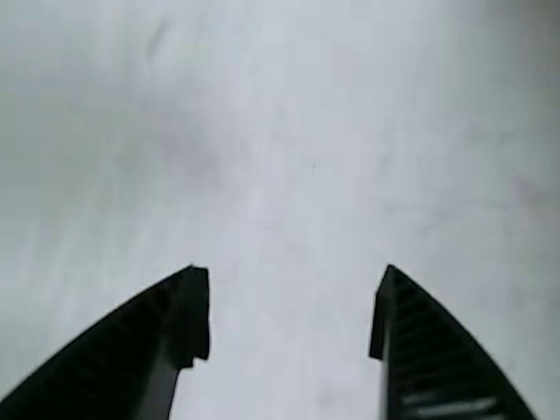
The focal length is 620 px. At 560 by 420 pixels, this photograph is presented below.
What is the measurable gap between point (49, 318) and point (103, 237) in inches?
1.10

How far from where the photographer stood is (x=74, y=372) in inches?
3.88

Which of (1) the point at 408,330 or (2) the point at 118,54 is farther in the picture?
(2) the point at 118,54

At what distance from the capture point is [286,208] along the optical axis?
0.609 ft

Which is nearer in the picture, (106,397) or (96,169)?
(106,397)

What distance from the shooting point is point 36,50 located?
18.3cm

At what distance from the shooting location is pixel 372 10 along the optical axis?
19.0 centimetres

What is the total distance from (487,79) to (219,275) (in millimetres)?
99

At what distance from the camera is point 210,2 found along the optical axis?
0.19 meters

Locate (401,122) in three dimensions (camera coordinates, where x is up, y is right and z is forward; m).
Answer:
(0.026, 0.036, 0.189)

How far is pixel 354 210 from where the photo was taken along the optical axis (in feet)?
0.61

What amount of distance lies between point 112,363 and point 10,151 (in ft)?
0.34

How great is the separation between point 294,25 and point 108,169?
7.1 cm

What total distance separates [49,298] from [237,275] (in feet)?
0.18

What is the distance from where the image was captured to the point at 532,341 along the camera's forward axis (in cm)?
18.9

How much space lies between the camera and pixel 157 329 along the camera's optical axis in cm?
11.2

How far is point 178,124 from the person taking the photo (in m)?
0.18

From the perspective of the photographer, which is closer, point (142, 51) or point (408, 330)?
point (408, 330)

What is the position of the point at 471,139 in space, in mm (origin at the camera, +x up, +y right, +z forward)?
(21, 57, 191)

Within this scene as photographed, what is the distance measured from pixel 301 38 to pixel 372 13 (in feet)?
0.07

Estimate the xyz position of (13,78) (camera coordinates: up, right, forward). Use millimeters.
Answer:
(39, -79, 182)
